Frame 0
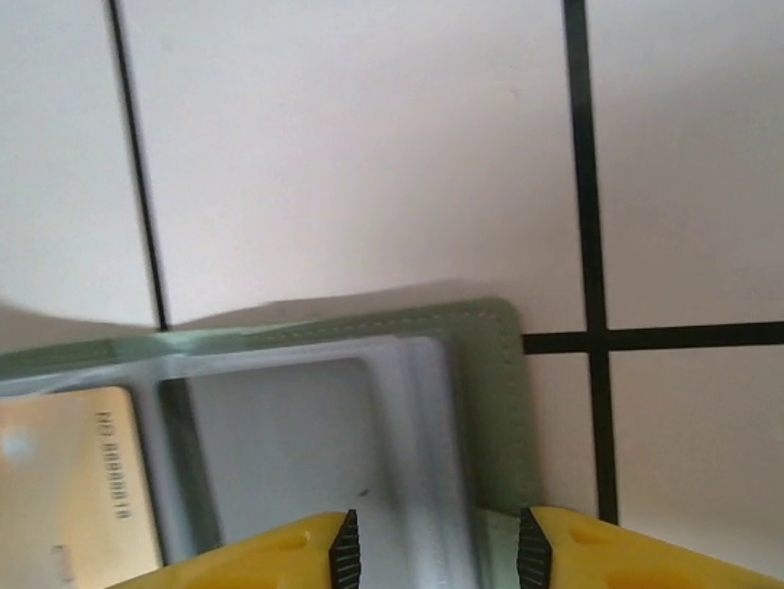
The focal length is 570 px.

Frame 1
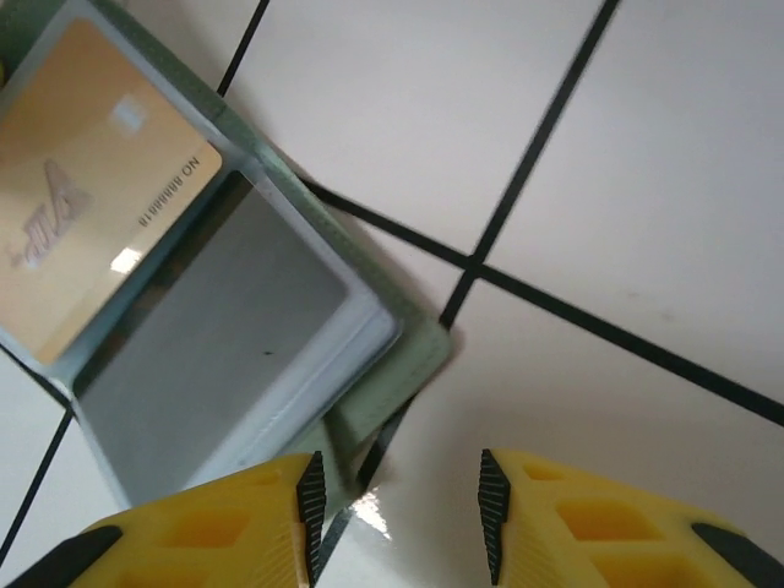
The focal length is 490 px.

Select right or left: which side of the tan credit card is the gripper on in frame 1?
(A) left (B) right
(B) right
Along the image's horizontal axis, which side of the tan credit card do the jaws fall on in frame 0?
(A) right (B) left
(A) right
